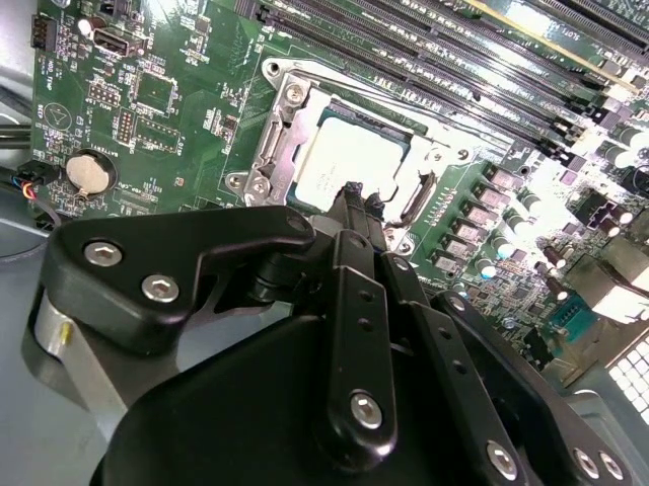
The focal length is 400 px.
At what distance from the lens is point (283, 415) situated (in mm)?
64

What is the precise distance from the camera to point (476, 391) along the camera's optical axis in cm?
7.8

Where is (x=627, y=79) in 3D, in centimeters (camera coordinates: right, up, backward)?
(12.8, 6.8, -16.8)

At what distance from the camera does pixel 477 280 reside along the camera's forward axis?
0.736ft

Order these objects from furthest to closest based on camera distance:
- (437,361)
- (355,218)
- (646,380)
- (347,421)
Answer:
(646,380) → (355,218) → (437,361) → (347,421)

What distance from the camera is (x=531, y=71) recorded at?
0.546 ft

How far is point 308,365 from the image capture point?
7.5cm

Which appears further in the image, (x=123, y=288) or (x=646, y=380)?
(x=646, y=380)

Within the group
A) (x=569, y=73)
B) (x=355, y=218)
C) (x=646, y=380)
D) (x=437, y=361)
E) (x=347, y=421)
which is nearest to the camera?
(x=347, y=421)

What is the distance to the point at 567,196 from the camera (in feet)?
0.648

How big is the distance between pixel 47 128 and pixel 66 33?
4.5cm

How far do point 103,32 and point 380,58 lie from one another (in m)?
0.109

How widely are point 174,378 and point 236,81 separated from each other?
0.472ft

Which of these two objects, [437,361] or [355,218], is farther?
[355,218]

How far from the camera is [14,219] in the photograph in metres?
0.206

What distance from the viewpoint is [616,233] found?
0.638ft

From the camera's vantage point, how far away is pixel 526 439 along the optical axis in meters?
0.088

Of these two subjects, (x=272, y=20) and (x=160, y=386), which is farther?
(x=272, y=20)

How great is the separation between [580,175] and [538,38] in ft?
0.227

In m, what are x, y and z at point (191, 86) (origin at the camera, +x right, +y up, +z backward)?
(-0.058, 0.068, -0.175)

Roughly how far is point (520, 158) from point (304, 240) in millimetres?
132

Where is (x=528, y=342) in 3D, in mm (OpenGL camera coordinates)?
(124, -62, -241)

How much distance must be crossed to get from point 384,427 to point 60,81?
0.196 m
